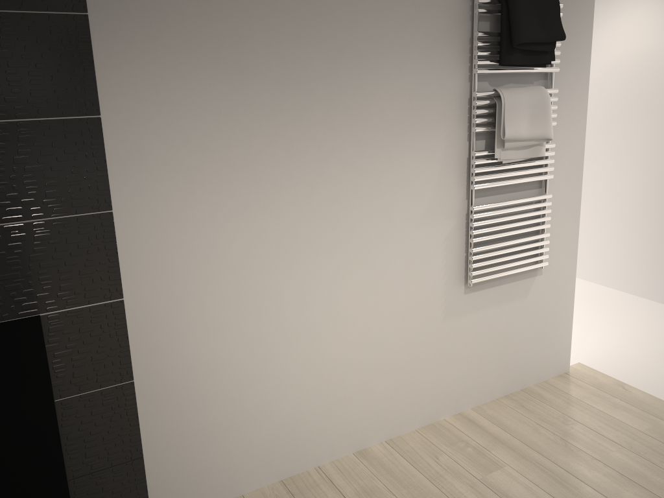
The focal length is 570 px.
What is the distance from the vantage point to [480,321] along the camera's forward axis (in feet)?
8.51

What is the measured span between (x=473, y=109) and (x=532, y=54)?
33 centimetres

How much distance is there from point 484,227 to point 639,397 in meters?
1.15

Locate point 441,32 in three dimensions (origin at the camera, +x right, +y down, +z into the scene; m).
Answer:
(0.42, -0.76, 2.19)

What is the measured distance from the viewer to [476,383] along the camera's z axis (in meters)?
2.66

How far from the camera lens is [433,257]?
238cm

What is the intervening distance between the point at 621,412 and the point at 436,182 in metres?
1.38

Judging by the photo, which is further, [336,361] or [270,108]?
[336,361]

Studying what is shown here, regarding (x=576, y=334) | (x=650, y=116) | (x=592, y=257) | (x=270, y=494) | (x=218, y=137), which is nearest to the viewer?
(x=218, y=137)

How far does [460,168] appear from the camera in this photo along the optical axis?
7.76 feet

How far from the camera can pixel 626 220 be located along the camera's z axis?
157 inches

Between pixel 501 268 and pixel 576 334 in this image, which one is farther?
pixel 576 334

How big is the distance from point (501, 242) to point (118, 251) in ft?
5.20

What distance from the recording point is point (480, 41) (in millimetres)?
2236

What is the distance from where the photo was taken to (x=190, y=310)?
1.91 metres

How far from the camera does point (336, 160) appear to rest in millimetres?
2075

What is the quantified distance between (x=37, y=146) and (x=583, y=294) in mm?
3661

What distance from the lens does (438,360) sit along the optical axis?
2508mm

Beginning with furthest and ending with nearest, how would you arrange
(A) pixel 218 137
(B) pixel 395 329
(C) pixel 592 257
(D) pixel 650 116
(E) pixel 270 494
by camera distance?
(C) pixel 592 257, (D) pixel 650 116, (B) pixel 395 329, (E) pixel 270 494, (A) pixel 218 137

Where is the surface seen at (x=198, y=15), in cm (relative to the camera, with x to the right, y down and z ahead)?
(-40, -65, 174)

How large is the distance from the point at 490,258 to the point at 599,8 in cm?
244

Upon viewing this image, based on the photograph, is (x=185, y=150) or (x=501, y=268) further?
(x=501, y=268)

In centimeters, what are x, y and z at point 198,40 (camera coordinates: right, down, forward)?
(-41, -58, 176)
